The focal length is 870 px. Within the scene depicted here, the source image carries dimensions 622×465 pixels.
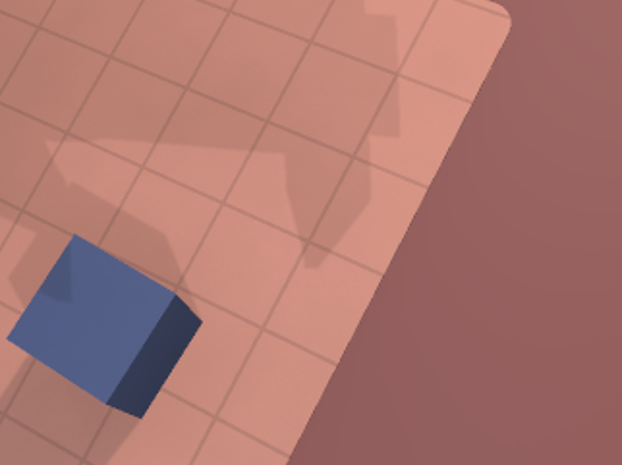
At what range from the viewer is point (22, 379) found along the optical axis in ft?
1.016

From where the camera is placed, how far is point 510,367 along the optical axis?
0.979ft

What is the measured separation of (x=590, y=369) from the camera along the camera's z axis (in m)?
0.296

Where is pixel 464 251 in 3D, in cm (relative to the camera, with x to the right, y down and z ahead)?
(5.3, 0.7, 31.2)

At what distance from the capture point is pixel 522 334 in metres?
0.302

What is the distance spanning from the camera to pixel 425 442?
29.3cm

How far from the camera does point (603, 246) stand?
30.9 centimetres

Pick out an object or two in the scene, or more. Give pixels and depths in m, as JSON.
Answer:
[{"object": "cube", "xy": [107, 327], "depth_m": 0.270}]

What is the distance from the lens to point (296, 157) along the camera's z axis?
32.8 cm

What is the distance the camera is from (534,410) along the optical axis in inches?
11.55
